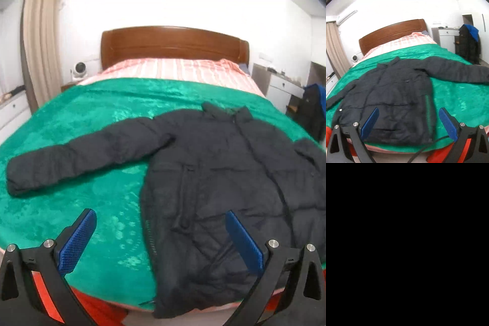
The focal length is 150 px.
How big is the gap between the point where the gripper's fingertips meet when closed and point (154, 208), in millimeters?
100

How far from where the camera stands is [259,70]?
1.447m

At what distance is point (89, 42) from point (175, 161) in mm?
2199

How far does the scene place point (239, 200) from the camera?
208 millimetres

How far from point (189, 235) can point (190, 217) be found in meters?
0.029

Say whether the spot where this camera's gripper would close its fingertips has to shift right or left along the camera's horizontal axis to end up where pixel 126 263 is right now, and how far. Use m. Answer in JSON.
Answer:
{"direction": "left", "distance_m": 0.049}

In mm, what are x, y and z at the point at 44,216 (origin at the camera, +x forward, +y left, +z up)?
(224, 234, -105)

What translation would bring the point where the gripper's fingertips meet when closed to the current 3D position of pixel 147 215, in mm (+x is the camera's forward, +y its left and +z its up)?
(90, 19, -41)

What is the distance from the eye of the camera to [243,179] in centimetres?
24.5

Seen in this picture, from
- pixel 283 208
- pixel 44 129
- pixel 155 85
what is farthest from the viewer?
pixel 155 85

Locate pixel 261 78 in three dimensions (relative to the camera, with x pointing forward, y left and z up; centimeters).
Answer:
(145.0, -124.7, 106.9)

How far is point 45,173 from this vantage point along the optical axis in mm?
272

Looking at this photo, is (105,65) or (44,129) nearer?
(44,129)

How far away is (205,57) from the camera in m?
1.481

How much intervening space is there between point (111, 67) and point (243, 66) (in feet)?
5.321

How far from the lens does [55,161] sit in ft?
0.994

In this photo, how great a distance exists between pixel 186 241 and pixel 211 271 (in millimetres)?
55

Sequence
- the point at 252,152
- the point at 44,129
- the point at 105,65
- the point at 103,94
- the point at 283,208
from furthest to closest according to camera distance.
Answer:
the point at 105,65 → the point at 103,94 → the point at 44,129 → the point at 252,152 → the point at 283,208

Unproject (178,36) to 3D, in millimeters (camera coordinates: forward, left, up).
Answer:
(1353, -183, 1492)

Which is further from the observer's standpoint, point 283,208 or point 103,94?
point 103,94

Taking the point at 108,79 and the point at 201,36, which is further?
the point at 201,36

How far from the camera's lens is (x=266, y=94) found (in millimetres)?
1404

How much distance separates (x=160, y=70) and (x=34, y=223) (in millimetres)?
1492

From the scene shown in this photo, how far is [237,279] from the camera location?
5.67 inches

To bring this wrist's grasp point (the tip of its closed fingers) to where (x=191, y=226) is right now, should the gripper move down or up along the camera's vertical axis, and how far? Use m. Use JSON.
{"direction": "down", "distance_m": 0.051}

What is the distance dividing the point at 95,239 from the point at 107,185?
0.111 metres

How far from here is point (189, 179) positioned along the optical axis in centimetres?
25.5
